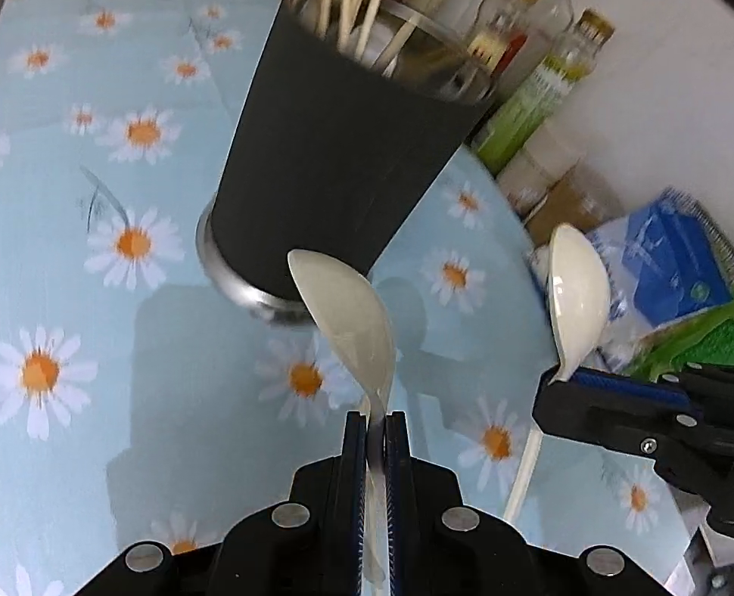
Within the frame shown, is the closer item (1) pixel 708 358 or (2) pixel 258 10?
(1) pixel 708 358

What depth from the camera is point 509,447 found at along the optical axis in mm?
293

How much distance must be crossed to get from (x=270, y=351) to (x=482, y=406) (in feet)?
0.477

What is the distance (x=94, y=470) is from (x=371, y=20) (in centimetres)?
25.8

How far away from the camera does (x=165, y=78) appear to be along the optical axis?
352 mm

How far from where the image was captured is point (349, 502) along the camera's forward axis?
0.086 meters

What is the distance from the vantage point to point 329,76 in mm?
161

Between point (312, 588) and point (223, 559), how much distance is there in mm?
15

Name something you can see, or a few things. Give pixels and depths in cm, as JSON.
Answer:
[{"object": "counter", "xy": [21, 228], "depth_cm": 22.8}, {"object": "black chopstick-filled holder", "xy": [339, 160], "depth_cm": 18.8}]

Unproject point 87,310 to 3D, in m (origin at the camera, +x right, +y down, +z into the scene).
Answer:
(-0.154, 0.006, 0.225)

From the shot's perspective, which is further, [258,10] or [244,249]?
[258,10]

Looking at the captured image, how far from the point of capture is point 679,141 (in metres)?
0.344

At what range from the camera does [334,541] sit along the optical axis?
0.076m

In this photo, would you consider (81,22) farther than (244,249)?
Yes

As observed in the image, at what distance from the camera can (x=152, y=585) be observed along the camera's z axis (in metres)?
0.059

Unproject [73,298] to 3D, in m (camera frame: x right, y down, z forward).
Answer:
(-0.164, -0.001, 0.224)

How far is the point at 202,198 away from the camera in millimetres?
299

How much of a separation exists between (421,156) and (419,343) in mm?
148
